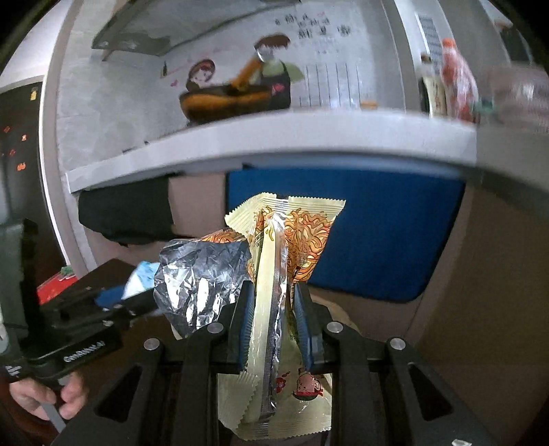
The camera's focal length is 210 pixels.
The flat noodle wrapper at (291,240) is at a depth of 130 millimeters.
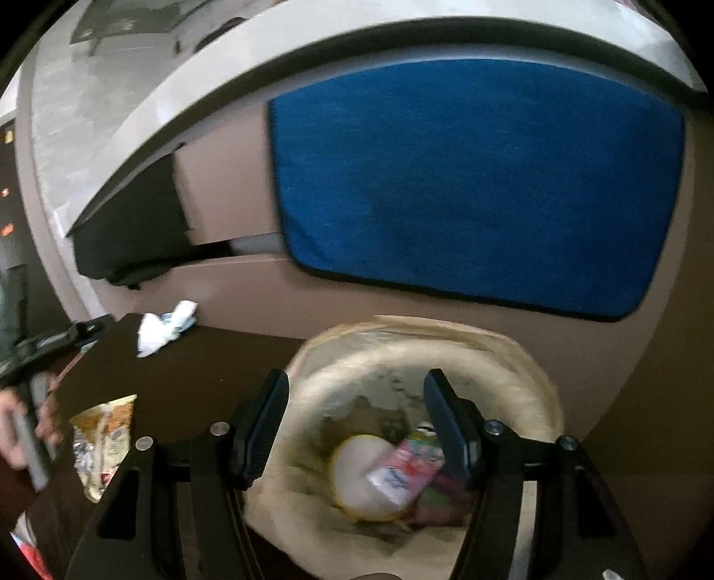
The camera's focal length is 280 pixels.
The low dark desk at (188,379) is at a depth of 300 millimeters.
